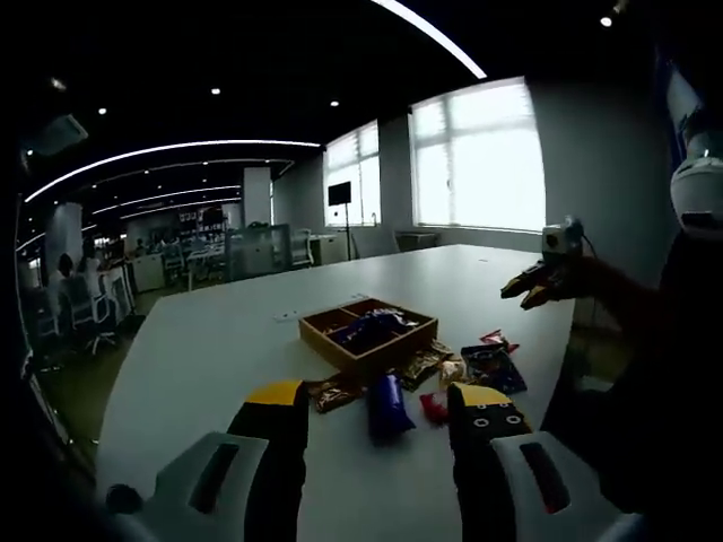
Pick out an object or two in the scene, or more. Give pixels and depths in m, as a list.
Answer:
- brown wrappers [334,391]: 0.304 m
- table [202,349]: 0.397 m

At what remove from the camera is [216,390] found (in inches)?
11.18

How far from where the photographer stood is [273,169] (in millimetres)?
5231

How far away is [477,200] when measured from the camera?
2.423 metres

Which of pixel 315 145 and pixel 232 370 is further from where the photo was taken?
pixel 315 145

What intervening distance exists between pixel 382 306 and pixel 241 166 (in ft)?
18.842

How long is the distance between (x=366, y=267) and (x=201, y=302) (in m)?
0.793

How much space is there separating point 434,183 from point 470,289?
2402mm

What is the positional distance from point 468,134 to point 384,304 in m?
2.674

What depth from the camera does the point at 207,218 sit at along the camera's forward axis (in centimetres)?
457.9

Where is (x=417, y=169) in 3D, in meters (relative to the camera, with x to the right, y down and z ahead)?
(0.574, -1.409, 2.946)

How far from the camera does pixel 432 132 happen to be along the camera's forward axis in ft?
8.685

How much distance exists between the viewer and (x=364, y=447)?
213mm

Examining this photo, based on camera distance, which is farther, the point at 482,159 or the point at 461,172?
the point at 461,172

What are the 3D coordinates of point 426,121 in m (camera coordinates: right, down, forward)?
(0.694, -2.058, 2.656)

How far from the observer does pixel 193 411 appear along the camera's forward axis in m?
0.225

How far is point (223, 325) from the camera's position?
52.3 cm
